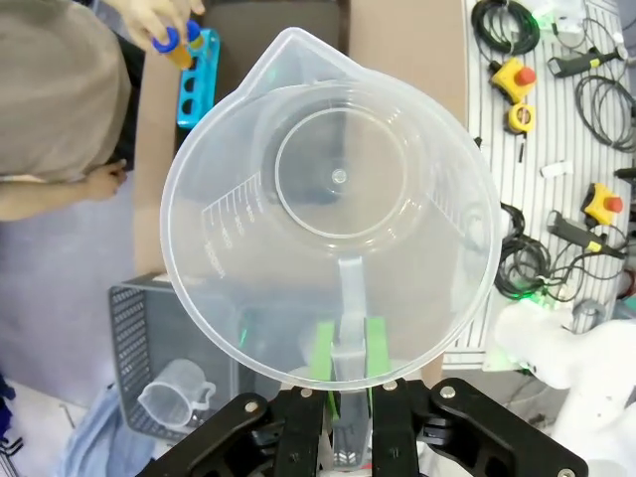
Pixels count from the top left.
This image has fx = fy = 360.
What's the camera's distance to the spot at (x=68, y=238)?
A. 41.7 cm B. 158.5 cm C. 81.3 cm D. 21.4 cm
B. 158.5 cm
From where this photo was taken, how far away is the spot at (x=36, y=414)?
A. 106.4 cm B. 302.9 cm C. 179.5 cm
C. 179.5 cm
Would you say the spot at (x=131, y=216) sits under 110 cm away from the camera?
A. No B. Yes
A. No
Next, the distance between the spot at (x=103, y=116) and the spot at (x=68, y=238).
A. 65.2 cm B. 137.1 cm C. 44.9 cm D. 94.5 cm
B. 137.1 cm
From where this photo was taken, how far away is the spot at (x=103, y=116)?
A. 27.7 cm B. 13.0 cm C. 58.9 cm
C. 58.9 cm
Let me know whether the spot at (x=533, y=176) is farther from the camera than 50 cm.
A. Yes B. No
A. Yes
